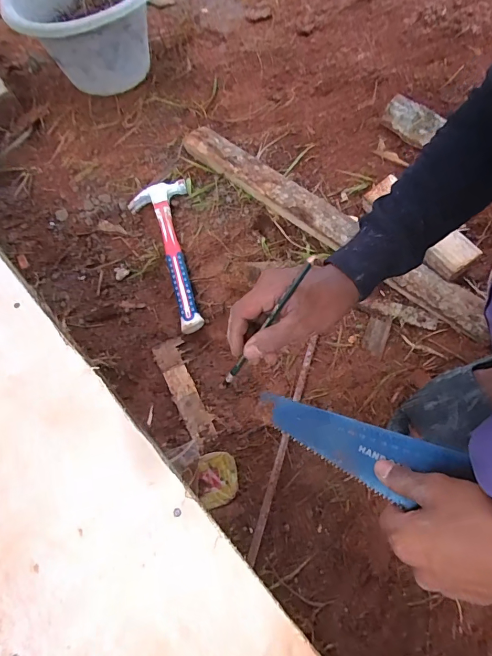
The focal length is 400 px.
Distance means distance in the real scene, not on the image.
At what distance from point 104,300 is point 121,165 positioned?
258 millimetres

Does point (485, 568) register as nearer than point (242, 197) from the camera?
Yes

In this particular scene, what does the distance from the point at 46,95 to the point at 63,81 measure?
5.7 centimetres

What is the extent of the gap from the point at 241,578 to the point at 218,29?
100.1 cm

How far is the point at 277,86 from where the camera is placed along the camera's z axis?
29.57 inches

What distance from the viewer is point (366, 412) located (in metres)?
0.509

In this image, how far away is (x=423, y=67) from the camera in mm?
682

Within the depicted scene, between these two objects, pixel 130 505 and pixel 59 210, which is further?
pixel 59 210

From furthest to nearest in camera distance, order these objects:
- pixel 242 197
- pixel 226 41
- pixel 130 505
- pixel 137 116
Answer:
pixel 226 41
pixel 137 116
pixel 242 197
pixel 130 505

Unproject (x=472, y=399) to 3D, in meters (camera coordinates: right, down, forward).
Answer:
(0.247, 0.076, 0.422)

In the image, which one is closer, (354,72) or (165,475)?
(165,475)

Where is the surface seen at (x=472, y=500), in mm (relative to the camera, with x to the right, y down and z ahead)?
(158, 119, 274)

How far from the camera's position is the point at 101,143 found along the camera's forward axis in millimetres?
728

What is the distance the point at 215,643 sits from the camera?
29.0cm

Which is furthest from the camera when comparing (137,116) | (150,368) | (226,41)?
(226,41)

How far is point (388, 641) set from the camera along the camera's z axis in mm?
417

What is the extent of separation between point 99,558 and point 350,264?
32.4cm

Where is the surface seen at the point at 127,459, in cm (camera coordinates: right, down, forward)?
(-9.9, 11.0, 35.2)

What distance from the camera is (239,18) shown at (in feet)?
2.777

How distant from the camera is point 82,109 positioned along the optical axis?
0.745m

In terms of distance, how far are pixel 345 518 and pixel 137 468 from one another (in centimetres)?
25.7

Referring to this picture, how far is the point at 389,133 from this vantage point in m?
0.675

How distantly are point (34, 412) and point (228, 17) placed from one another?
92.6 cm
